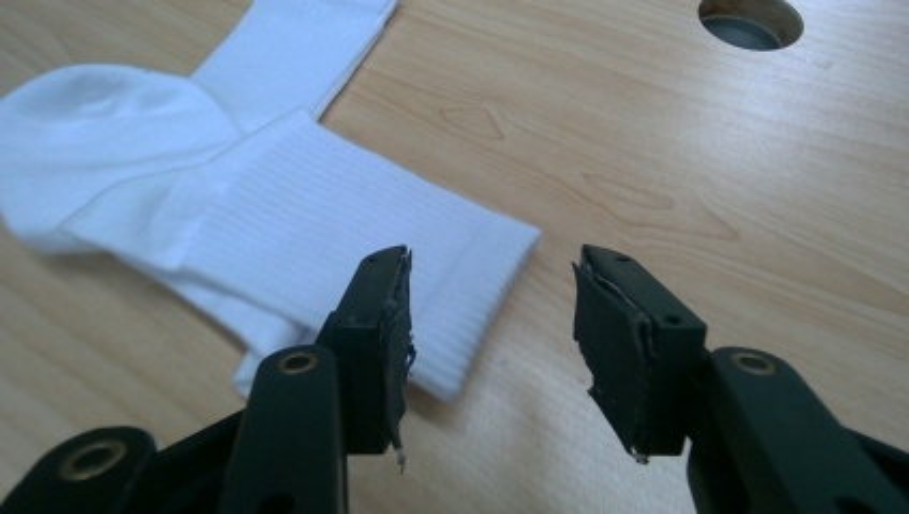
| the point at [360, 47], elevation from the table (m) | 0.000 |
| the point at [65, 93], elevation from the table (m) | 0.022 |
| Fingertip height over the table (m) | 0.050 |
